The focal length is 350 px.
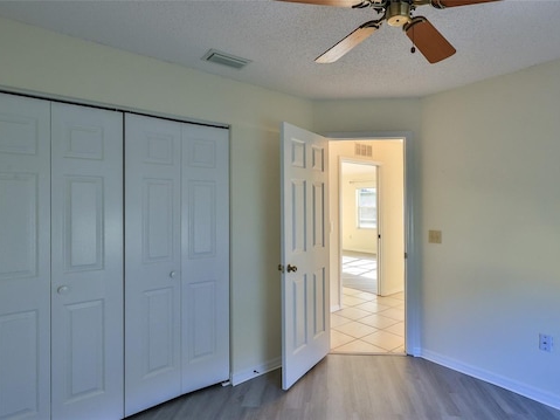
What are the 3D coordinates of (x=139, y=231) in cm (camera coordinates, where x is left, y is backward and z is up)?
(92, -238, -14)

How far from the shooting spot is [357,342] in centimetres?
347

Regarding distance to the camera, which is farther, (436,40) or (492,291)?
(492,291)

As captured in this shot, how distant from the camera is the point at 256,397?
8.29ft

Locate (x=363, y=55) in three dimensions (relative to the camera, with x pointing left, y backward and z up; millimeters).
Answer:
(-541, -2203, 995)

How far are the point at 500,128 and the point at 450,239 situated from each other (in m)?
0.97

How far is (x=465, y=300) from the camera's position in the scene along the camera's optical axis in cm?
278

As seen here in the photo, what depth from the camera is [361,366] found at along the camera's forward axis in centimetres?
294

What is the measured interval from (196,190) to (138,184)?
401 mm

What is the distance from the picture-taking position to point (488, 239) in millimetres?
2633

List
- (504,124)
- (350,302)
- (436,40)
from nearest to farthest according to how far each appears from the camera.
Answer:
1. (436,40)
2. (504,124)
3. (350,302)

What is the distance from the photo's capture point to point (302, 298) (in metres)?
2.80

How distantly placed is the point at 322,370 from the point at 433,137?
7.36 feet

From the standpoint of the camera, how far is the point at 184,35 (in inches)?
81.3

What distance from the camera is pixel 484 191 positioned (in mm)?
2654

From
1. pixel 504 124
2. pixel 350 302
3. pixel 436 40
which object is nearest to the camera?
pixel 436 40

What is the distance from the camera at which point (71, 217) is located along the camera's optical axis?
2.15m

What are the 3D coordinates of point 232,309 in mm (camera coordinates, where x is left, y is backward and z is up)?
(364, -2748, -777)

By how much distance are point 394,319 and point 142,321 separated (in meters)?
2.91

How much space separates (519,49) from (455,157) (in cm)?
95

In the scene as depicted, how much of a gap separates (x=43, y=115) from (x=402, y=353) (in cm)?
329

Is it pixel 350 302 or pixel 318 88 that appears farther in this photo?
pixel 350 302

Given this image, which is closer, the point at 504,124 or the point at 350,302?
the point at 504,124
